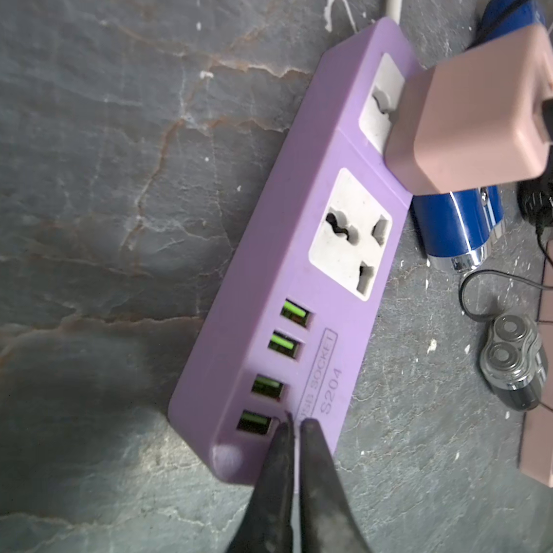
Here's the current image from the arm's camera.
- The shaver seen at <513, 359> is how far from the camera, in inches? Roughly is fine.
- 9 inches from the camera.
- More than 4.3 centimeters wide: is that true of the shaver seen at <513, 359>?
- yes
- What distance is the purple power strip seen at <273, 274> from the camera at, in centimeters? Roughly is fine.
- It's 10 centimeters away.
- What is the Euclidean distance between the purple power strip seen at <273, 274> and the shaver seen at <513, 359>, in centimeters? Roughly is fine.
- The distance is about 22 centimeters.
